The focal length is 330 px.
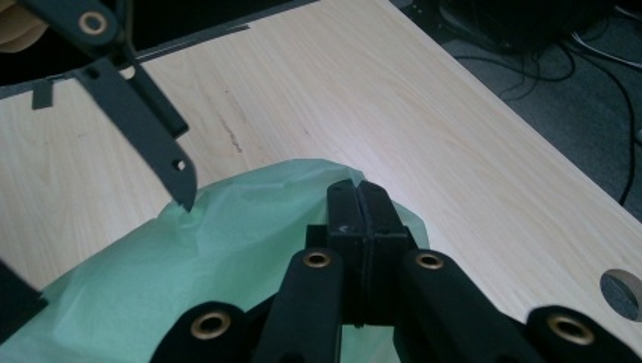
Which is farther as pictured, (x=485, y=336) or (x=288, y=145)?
(x=288, y=145)

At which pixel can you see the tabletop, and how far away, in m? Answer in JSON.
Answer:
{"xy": [394, 106], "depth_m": 0.425}

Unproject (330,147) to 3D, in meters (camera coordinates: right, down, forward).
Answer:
(0.012, -0.040, 0.387)

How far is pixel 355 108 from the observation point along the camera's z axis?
42.0 centimetres

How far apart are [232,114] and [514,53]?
5.266ft

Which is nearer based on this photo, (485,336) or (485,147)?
(485,336)

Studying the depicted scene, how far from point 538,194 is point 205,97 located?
414mm

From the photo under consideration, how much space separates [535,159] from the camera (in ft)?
1.294

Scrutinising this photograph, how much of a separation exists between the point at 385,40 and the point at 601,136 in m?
1.350

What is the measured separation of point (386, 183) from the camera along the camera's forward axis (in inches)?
14.43

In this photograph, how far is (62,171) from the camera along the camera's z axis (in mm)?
354

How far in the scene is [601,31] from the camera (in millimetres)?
1633

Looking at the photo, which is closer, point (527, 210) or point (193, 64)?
point (527, 210)

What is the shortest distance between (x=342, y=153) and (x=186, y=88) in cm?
22.0

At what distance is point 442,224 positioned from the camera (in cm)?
34.5

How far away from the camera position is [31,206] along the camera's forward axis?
333 millimetres

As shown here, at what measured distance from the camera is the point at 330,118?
41.0 cm

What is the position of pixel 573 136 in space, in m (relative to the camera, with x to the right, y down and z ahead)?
(1.027, -0.181, 1.328)

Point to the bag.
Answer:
(229, 257)
